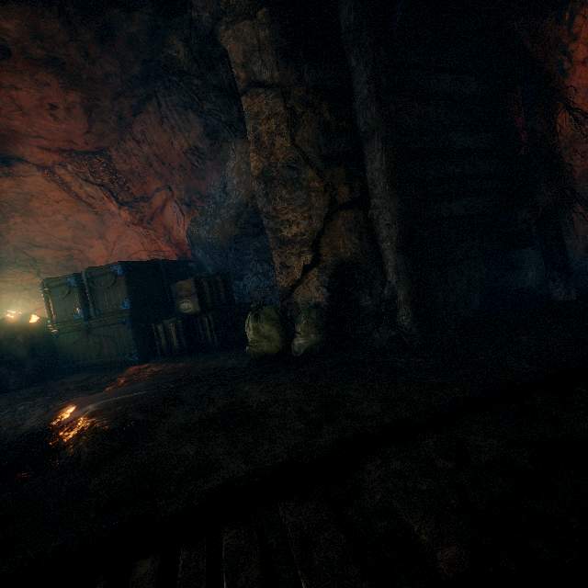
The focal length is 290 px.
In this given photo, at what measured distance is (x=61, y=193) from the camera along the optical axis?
792 cm

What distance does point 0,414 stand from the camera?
3584 millimetres

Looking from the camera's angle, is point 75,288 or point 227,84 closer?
point 227,84

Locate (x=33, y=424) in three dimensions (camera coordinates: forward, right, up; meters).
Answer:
(2.95, -2.61, -1.30)

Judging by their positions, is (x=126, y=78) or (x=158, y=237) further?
(x=158, y=237)

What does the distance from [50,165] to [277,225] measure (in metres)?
7.27

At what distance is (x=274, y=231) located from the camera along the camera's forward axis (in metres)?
3.70

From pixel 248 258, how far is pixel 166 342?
8.54 feet

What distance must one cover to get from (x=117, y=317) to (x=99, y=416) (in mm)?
3038

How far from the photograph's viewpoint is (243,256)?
6836 millimetres

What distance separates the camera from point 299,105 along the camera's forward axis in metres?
3.23

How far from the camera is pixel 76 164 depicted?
727 cm

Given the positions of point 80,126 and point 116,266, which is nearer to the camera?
point 116,266

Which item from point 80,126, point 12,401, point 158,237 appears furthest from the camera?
point 158,237

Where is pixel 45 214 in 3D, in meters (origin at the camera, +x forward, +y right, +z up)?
(8.16, -6.90, 2.21)

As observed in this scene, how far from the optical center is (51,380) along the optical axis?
5.07 metres

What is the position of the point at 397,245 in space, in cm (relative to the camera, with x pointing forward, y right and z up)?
(285, 100, 47)

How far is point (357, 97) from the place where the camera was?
9.60 feet

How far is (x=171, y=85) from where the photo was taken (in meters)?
5.44

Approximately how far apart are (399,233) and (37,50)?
5900mm

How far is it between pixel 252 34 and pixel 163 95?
3.22m

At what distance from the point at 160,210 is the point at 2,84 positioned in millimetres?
3709

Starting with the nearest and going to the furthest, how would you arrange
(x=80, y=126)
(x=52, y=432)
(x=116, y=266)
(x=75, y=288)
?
1. (x=52, y=432)
2. (x=116, y=266)
3. (x=75, y=288)
4. (x=80, y=126)
